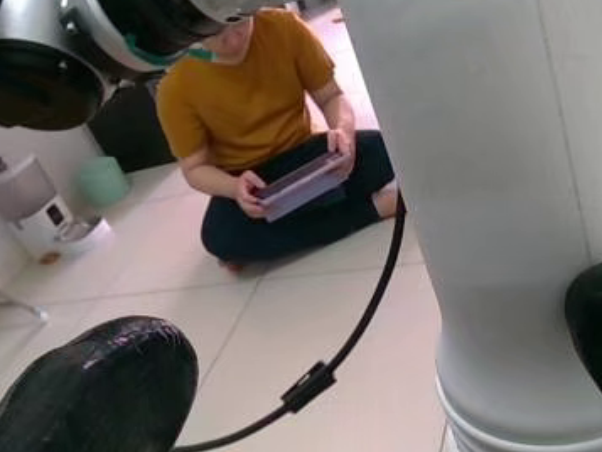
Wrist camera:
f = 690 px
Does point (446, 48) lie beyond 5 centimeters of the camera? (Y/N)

Y.

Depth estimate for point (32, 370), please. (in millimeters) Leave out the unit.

78

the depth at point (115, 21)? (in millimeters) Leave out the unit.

283

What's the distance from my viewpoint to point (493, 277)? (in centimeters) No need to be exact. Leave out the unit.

11

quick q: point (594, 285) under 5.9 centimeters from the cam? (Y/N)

N.

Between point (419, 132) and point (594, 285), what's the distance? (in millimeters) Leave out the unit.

33

